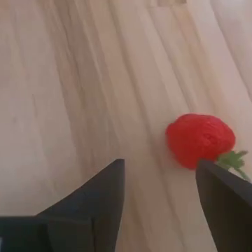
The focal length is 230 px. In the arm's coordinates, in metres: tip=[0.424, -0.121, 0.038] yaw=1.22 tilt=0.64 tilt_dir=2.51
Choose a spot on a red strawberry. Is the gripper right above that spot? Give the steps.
Red strawberry: pixel (198, 140)
Where the gripper would land: (144, 171)
Gap right in the picture ≈ 0.027 m
Gap up in the picture ≈ 0.017 m
Picture right, in the arm's axes = (cos(yaw), sin(yaw)) = (cos(1.22), sin(1.22)) = (0.344, 0.939)
Picture up, in the arm's axes = (-sin(yaw), cos(yaw)) = (-0.939, 0.344)
Move = gap right * picture right + gap up * picture up = 0.027 * (0.344, 0.939) + 0.017 * (-0.939, 0.344) = (-0.007, 0.031) m
New position = tip + move = (0.424, -0.121) + (-0.007, 0.031) = (0.417, -0.090) m
Length of the move = sqrt((-0.007)^2 + 0.031^2) = 0.032 m
Lined up (within 0.02 m)? 0.032 >= 0.02, so no
